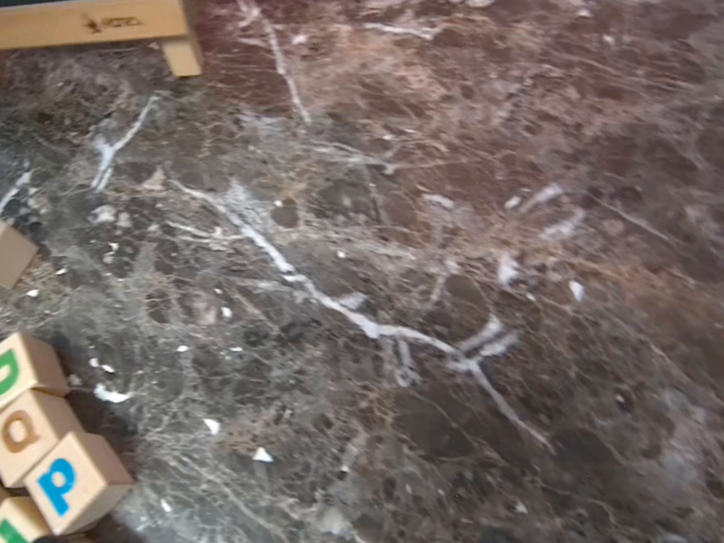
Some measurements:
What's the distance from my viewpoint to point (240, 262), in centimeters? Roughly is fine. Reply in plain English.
It's roughly 25 centimeters from the lens.
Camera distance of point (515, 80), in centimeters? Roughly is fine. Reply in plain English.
Roughly 29 centimeters from the viewpoint.
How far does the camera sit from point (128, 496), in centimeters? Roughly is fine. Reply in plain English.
About 20 centimeters.
